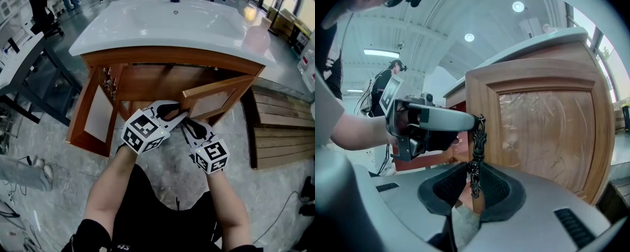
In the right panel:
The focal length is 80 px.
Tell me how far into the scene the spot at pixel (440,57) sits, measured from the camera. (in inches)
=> about 72.6 inches
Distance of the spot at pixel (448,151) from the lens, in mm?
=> about 393 millimetres
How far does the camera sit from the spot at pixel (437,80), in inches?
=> about 123.6 inches
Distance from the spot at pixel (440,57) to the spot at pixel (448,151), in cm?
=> about 278.3 centimetres
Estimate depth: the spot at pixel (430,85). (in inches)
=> about 113.0 inches
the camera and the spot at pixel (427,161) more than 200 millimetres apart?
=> yes
